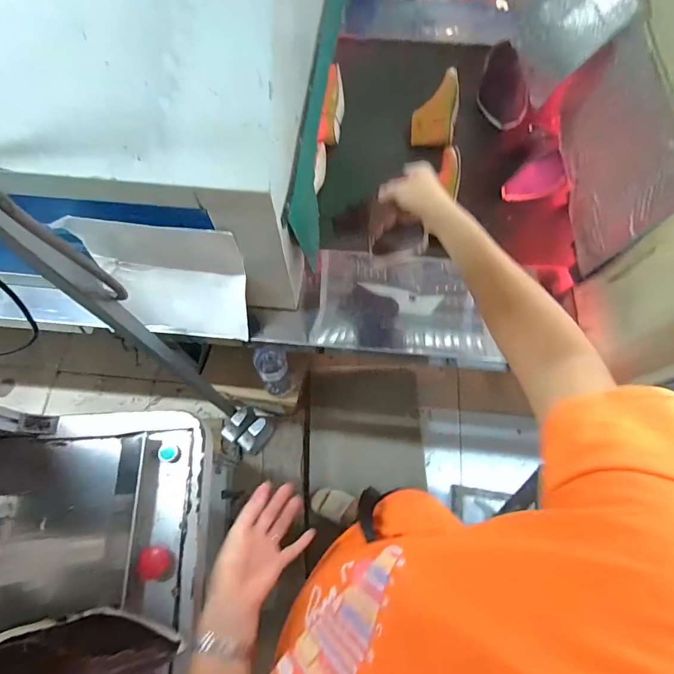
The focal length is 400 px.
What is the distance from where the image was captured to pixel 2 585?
1.803 feet

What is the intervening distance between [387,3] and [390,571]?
72.49 inches

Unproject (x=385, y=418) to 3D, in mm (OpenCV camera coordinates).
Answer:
(178, 302, 1473)

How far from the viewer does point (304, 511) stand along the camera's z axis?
128.8 cm

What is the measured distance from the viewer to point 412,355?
4.819 ft

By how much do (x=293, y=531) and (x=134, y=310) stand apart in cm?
83.8

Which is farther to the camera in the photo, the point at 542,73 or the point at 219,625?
the point at 542,73

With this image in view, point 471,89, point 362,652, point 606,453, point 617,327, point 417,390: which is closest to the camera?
point 606,453

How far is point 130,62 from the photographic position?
468 millimetres

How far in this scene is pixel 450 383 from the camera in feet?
4.919

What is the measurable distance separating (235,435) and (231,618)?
94.3 centimetres

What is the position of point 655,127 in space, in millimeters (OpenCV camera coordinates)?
(521, -341, 649)

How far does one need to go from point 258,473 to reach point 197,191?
1.013m

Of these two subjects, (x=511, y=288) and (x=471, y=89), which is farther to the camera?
(x=471, y=89)

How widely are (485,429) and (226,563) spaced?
4.241ft

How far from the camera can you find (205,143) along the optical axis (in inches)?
19.76

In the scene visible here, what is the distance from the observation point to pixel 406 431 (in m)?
1.459

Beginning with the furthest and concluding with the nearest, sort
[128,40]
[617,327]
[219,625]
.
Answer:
[617,327], [128,40], [219,625]

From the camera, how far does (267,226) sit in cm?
58.8

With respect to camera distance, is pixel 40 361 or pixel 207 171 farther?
pixel 40 361

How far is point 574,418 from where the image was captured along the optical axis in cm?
30.4

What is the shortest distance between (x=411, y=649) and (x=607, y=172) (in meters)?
0.829

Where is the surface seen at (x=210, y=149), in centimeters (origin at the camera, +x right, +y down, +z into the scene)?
(-16.1, -24.0, 50.5)
